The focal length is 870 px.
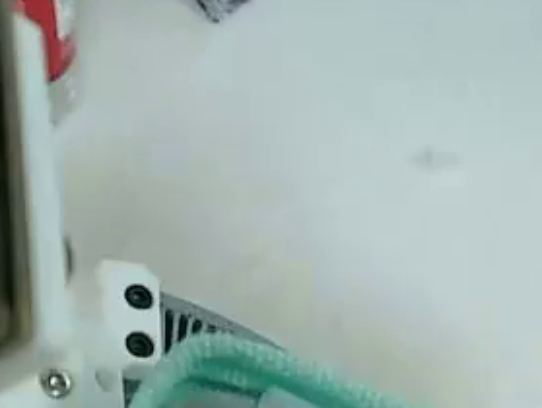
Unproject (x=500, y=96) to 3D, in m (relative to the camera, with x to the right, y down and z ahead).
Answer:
(0.111, -0.052, 0.427)

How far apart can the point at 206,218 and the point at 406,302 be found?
9.1 cm

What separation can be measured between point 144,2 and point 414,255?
6.84 inches

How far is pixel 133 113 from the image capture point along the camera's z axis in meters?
0.392

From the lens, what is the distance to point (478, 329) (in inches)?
14.16

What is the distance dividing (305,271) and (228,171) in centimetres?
5.6

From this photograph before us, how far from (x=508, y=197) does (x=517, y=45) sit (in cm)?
9.2

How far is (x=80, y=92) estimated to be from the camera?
1.289 feet

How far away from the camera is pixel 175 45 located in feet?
1.361

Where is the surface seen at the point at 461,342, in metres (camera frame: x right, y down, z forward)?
(0.079, 0.057, 0.355)

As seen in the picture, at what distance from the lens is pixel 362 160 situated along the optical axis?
0.397 meters

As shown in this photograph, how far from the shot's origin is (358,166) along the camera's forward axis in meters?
0.394

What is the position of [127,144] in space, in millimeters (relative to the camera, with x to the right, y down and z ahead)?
(-61, -25, 383)

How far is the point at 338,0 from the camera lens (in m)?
0.444

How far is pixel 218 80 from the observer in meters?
0.408

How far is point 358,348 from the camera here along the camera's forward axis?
0.347m

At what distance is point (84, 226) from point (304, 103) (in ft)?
0.381

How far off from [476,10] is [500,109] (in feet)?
0.203
